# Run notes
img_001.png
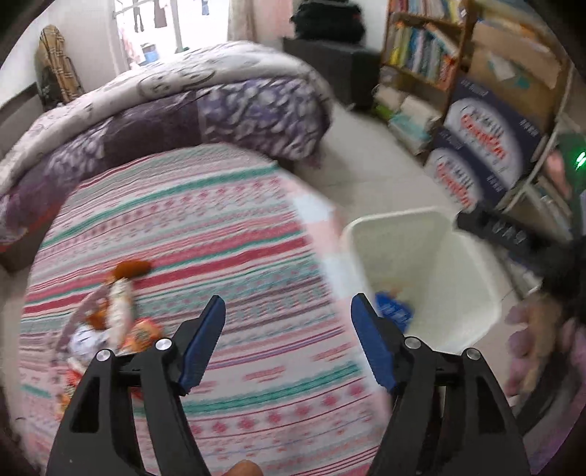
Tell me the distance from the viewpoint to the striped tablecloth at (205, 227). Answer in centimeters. Around 29.6cm.
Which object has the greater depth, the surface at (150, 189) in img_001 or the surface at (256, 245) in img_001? Probably the surface at (150, 189) in img_001.
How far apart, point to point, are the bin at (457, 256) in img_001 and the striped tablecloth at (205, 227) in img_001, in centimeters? I'd say 40.9cm.
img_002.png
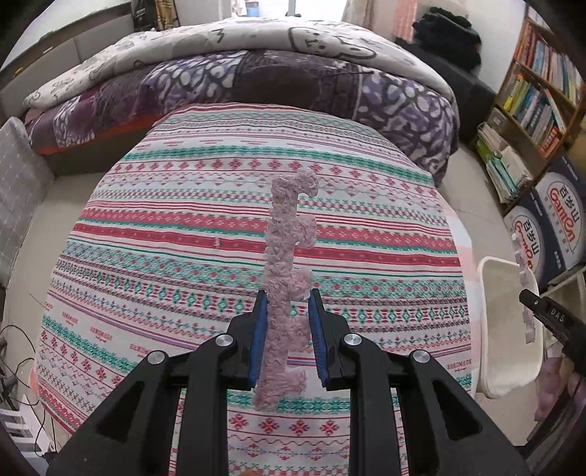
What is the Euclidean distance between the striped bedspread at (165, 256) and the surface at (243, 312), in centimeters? Best guess: 11.4cm.
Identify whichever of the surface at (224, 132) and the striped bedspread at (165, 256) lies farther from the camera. The surface at (224, 132), it's more distant.
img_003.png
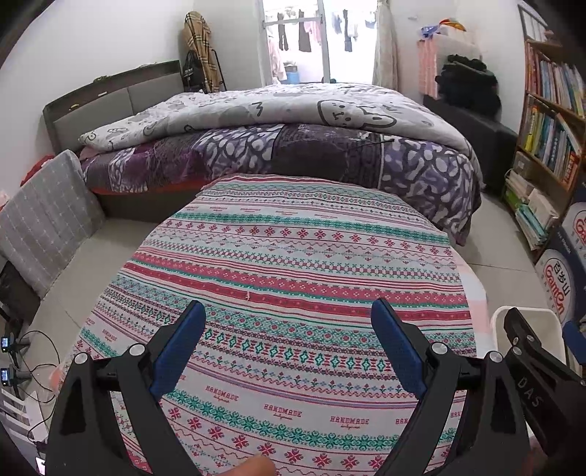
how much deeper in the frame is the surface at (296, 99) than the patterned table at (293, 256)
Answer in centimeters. The surface at (296, 99) is farther by 22.3cm.
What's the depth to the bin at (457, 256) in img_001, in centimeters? It's 30.8cm away.
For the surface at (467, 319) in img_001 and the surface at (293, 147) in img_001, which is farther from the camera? the surface at (293, 147) in img_001
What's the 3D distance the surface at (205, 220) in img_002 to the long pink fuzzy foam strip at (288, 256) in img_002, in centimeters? It comes to 17.9cm.
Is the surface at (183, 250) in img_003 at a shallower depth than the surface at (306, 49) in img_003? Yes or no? Yes.
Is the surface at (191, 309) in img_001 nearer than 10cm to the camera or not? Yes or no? No.
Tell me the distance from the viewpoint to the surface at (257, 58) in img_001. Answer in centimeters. It's roughly 46.4cm from the lens.
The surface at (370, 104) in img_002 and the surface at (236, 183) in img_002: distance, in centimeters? They're about 34.0cm apart.
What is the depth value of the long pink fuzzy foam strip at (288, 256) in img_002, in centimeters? The depth is 11.6cm.
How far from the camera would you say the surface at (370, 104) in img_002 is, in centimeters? Its depth is about 39.1cm.
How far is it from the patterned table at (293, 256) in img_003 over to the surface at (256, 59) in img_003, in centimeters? The distance is about 265.0cm.
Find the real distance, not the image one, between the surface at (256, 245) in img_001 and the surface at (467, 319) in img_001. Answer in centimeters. It's about 36.8cm.
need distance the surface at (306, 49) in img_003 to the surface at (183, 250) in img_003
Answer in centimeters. Looks like 317.5cm.
